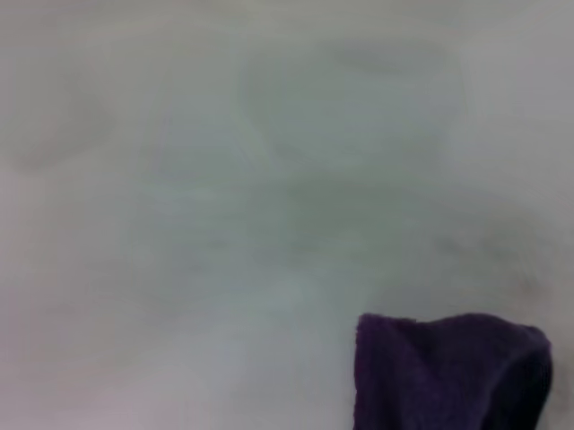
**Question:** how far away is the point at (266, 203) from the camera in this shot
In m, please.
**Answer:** 0.317

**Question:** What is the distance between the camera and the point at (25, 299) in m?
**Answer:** 0.319

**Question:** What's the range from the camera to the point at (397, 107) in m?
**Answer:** 0.318

